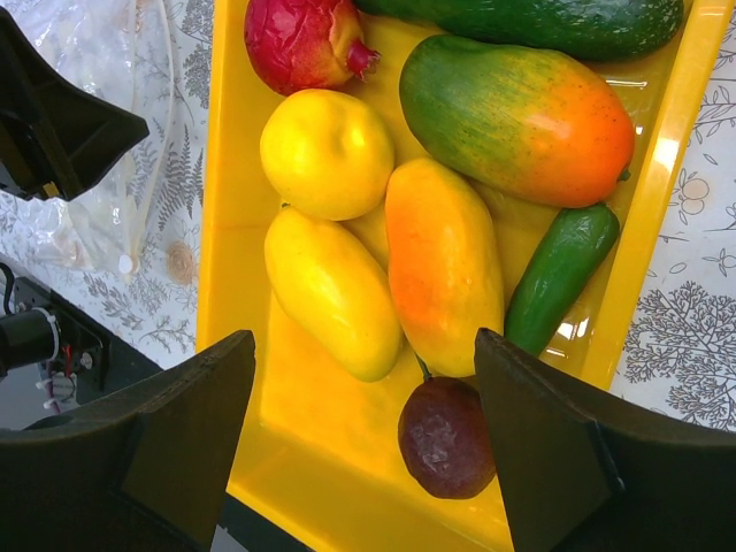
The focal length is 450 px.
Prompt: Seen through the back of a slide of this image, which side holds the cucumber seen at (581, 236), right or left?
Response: Left.

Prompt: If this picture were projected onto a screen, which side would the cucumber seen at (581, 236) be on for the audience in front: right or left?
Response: Right.

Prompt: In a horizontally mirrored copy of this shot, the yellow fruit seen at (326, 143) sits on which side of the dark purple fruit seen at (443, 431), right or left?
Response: Right.

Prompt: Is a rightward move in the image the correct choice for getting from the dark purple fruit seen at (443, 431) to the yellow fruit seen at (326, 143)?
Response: No.

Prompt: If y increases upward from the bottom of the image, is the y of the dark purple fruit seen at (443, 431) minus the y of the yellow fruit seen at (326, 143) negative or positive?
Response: Negative.

